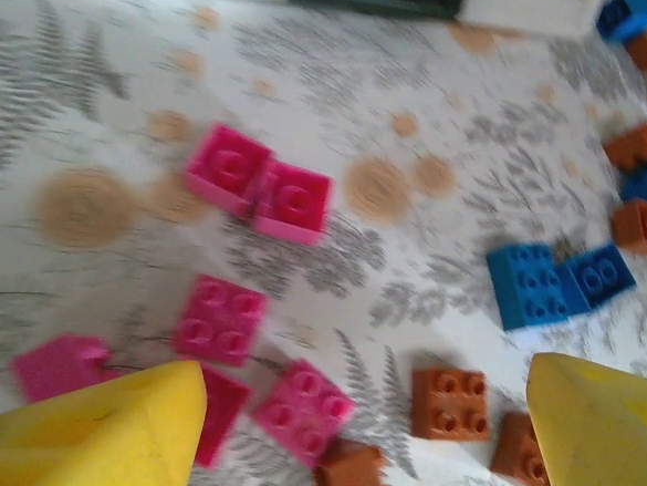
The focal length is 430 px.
**Is the gripper's left side, from the camera's view, the side facing the blue lego brick seen at (527, 283)?**
no

**In 'from the camera, the pink brick seen at (305, 411) is on the ___ of the blue lego brick seen at (527, 283)', which option is incorrect, right or left?**
right

**Ranked by vertical place in the image, with rank 1 nearest the top edge, which of the blue lego brick seen at (527, 283) or the pink brick seen at (305, 411) has the higher-numbered rank?**
the pink brick

